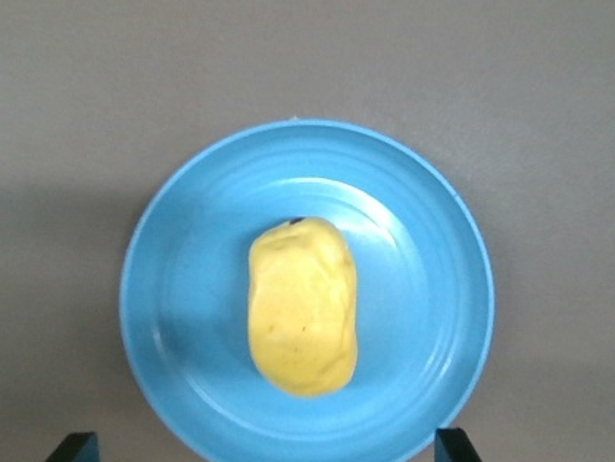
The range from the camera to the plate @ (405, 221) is 31.3 centimetres.
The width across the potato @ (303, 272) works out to 5.1 centimetres.
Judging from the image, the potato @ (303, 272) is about 8.8 centimetres long.
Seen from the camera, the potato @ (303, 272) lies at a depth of 27.4 centimetres.
